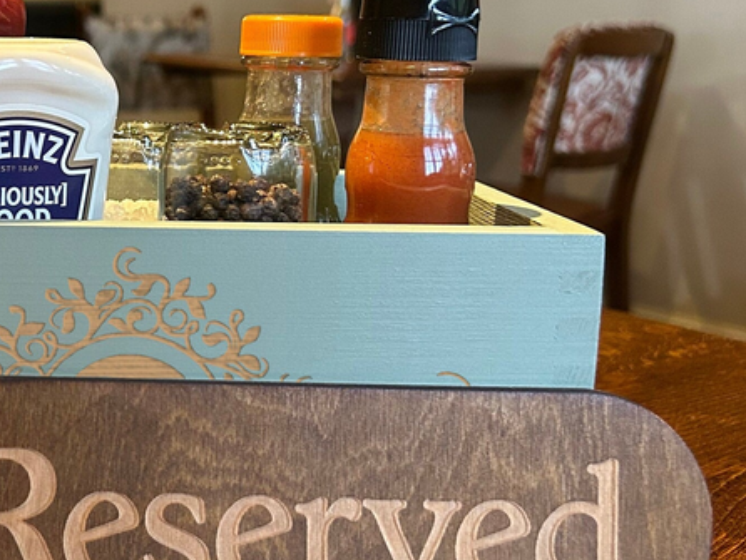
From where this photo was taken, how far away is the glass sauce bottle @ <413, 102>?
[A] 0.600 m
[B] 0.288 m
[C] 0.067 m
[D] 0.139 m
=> [A]
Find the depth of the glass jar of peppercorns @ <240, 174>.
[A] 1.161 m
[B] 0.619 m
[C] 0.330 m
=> [B]
